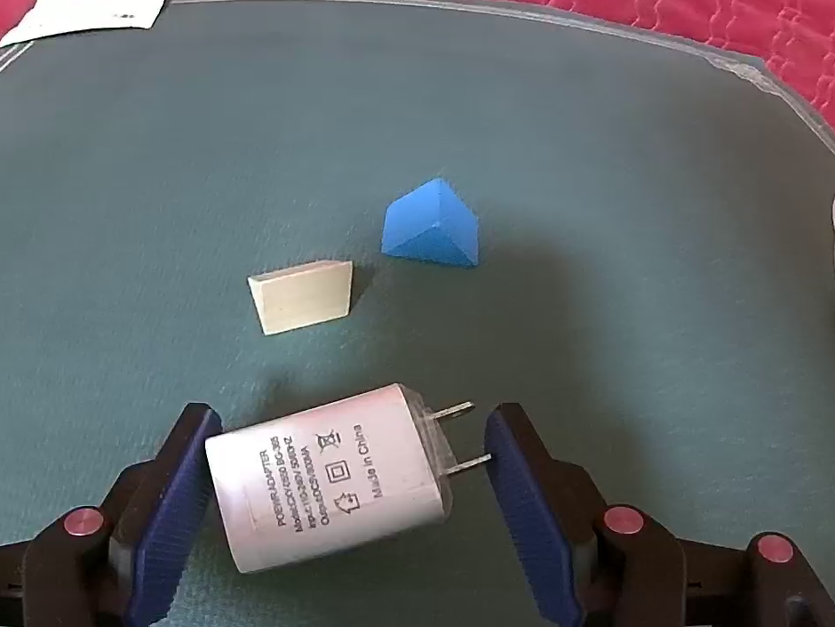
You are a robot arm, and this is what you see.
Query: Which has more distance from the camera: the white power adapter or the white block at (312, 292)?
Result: white block
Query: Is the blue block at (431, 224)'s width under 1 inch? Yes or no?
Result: No
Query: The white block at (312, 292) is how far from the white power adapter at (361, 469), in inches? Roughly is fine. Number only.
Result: 3
